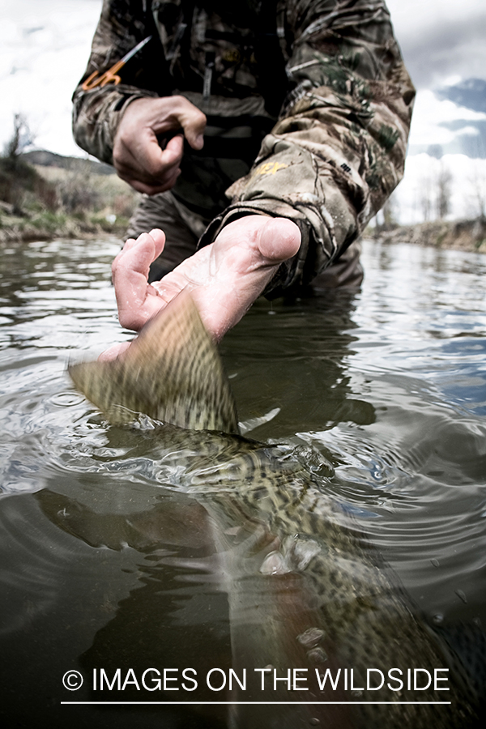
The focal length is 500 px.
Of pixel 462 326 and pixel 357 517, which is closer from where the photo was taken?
pixel 357 517

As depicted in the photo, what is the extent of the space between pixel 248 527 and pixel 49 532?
49 cm

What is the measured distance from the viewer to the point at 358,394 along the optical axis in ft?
7.18

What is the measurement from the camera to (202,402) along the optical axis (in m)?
1.49

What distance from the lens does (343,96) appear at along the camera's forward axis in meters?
2.64

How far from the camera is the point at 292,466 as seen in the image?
1436mm

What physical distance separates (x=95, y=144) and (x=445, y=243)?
1083 inches

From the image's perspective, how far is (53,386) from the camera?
7.06 feet

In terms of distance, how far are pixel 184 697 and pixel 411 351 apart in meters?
2.42

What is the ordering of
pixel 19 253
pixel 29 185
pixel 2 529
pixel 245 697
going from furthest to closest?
pixel 29 185
pixel 19 253
pixel 2 529
pixel 245 697

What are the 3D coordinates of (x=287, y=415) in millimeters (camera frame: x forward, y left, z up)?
(1949, -173, -198)

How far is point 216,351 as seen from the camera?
55.9 inches

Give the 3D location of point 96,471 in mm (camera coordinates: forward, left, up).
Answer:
(1454, 427, -311)

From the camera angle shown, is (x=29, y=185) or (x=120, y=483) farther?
(x=29, y=185)

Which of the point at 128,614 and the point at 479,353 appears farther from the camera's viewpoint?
the point at 479,353

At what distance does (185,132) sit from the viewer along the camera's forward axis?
3154 mm

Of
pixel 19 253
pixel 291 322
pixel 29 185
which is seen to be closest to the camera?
pixel 291 322

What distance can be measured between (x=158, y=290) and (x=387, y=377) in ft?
4.01

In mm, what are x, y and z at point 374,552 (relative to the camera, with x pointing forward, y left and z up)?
(1179, -312, -446)

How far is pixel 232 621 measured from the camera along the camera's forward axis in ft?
3.28

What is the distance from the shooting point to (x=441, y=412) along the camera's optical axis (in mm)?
1996

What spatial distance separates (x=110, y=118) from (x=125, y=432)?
2740 millimetres

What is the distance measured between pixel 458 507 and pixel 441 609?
395 mm
